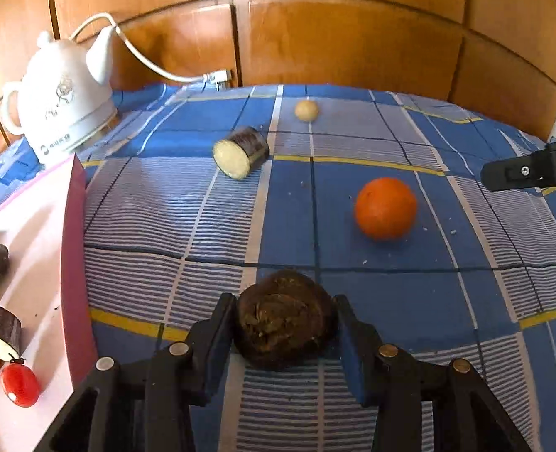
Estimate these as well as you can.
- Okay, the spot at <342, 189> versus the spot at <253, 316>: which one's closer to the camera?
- Looking at the spot at <342, 189> and the spot at <253, 316>, the camera sits closer to the spot at <253, 316>.
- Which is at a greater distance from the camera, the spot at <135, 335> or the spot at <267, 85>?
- When the spot at <135, 335> and the spot at <267, 85> are compared by camera distance, the farther is the spot at <267, 85>.
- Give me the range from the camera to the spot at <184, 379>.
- From the lens, the spot at <184, 379> is about 6.4 centimetres away.
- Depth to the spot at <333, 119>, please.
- From where the picture was taken, the spot at <333, 119> is about 26.7 centimetres away.
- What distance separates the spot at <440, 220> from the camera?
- Looking through the camera, the spot at <440, 220> is about 16.5 centimetres away.
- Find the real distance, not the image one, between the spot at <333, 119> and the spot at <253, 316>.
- The 3D distance between the spot at <333, 119> and the spot at <253, 316> comes to 24.1 centimetres.
